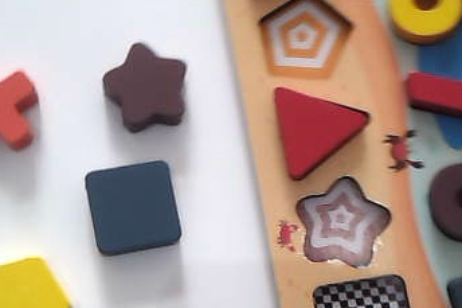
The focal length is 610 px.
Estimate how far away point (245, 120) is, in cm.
25.8
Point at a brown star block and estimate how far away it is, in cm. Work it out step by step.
Location: (144, 85)
Edges: (141, 130), (146, 48)
Size in the image = √((146 - 141)² + (130 - 48)²) = 82 px
Real size ≈ 3.3 cm
Distance = focal length × real size / size in the image = 610 × 3.3 / 82 = 24.5 cm
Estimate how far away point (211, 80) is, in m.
0.261
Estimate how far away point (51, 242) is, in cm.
25.0
